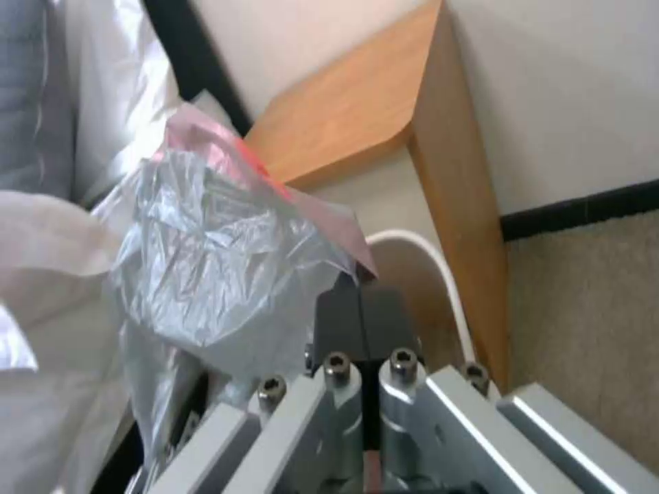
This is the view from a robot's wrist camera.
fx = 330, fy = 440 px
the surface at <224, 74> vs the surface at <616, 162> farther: the surface at <224, 74>
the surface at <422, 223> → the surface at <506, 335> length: 37 centimetres
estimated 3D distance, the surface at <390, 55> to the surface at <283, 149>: 19 centimetres
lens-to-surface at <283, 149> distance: 51 centimetres
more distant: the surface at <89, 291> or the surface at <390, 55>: the surface at <390, 55>
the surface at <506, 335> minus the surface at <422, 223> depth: 24 centimetres
